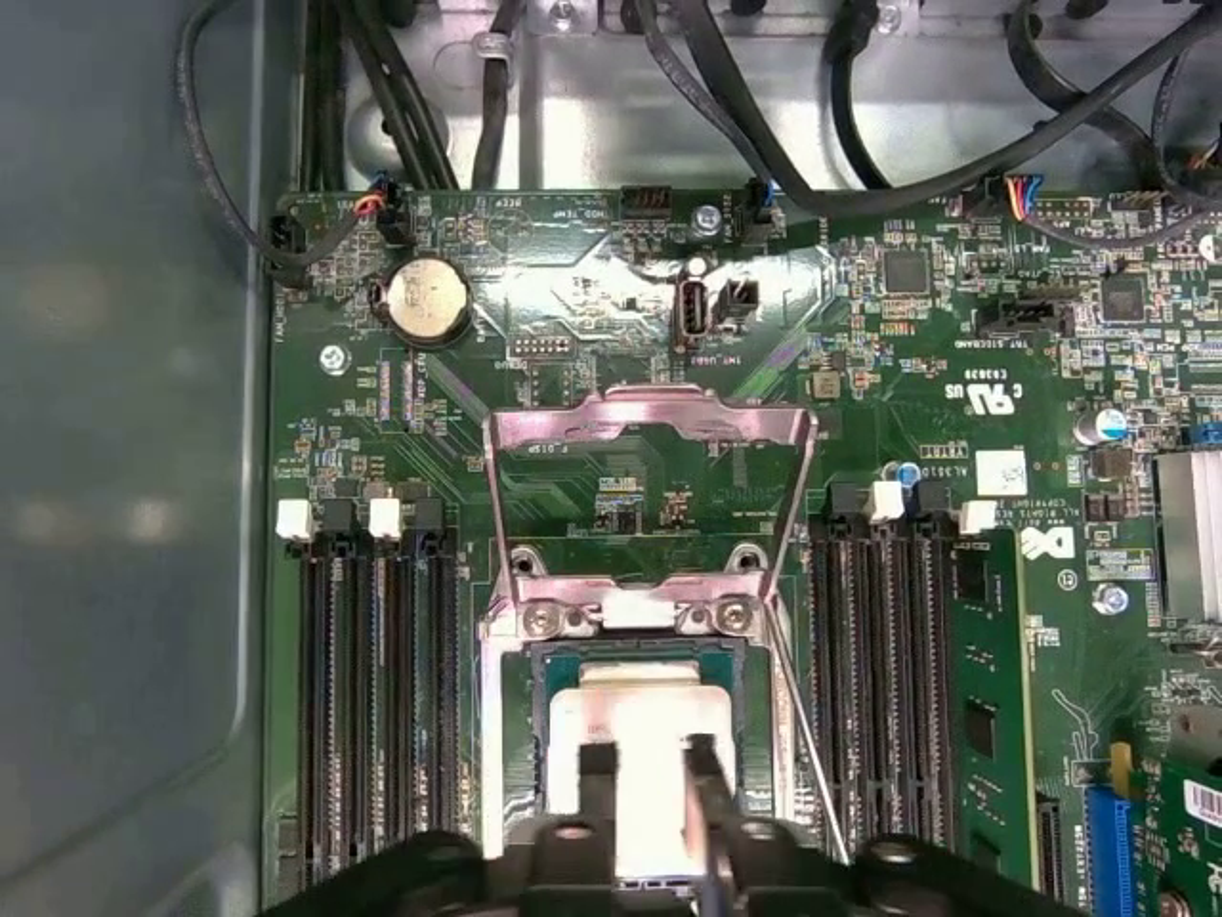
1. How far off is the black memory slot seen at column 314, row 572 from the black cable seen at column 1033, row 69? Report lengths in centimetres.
21.7 cm
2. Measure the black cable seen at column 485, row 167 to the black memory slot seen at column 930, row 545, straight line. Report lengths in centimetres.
15.4 cm
